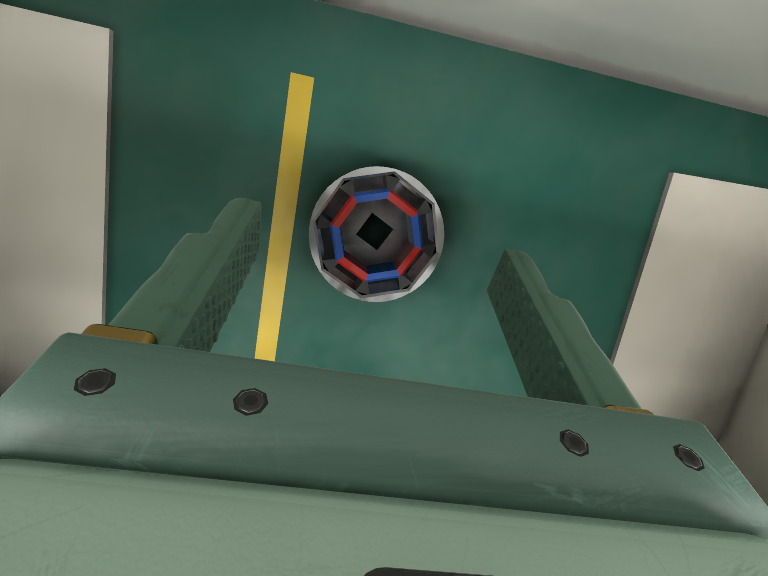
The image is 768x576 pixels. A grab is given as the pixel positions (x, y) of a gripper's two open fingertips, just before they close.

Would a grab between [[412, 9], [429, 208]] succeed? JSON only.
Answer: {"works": false, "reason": "finger_hits_object"}

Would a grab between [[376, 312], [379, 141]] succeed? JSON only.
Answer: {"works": true}

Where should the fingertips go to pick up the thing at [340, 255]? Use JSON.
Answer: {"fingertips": [[298, 270], [452, 191]]}

